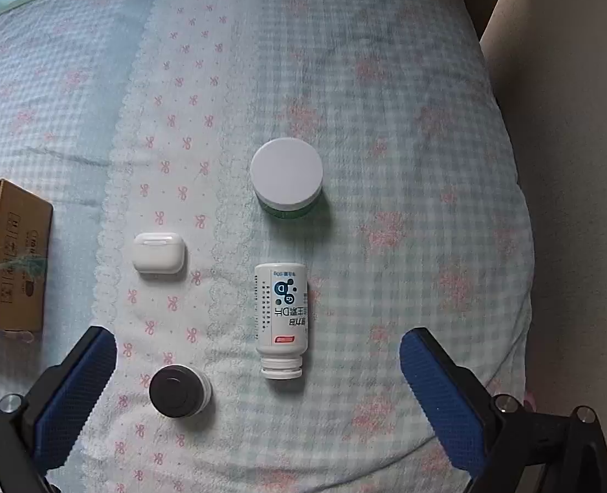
From this vantage point, how far off is the spot at 288,351? Answer: around 11.3 inches
How far are the spot at 374,231 and the spot at 269,106 from each other? Answer: around 7.4 inches
Could you estimate how far the spot at 416,176 is from the camera? Answer: around 14.1 inches
Please compute the straight-line distance between the spot at 123,11 and the spot at 288,351. Answer: around 22.5 inches
Tell me if the spot at 374,231 is nearer to the camera than 5.7 inches. Answer: no
Estimate the extra distance from the camera to the spot at 91,21 compared with the spot at 99,478. Answer: around 4.7 inches
Report the depth value at the spot at 123,11. Answer: around 15.7 inches
